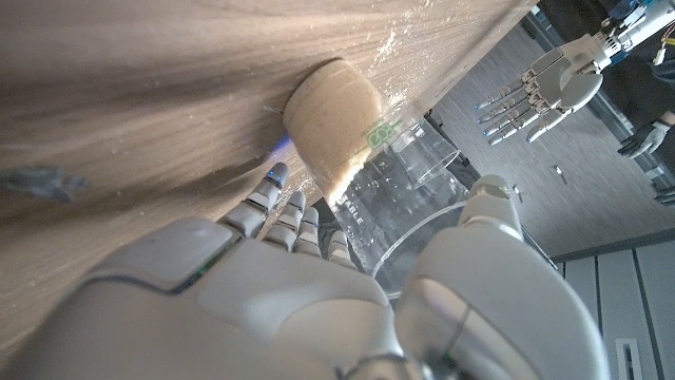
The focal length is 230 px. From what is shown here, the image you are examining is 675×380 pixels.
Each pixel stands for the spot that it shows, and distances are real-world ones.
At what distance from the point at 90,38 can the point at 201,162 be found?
80 millimetres

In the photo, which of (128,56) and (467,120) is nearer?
(128,56)

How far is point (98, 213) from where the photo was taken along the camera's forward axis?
111 millimetres

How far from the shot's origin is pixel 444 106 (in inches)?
80.14

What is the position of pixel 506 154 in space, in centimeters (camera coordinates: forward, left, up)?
(191.5, -135.0, 33.0)

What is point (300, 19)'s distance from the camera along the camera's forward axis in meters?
0.105

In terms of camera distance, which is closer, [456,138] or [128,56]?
[128,56]

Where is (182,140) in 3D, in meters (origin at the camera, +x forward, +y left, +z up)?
(0.112, 0.076, 0.025)

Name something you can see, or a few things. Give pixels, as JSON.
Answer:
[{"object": "cup", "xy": [348, 116]}]

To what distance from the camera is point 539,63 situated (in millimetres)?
444

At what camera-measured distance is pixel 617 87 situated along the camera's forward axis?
1.415 metres

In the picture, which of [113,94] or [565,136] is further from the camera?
[565,136]

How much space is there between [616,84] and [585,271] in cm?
123.2

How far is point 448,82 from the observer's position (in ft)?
2.260

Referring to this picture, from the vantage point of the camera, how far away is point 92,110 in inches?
2.90

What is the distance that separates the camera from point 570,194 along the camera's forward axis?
1.783 meters

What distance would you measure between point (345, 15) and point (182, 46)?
8.3cm

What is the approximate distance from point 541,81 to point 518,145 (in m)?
1.733
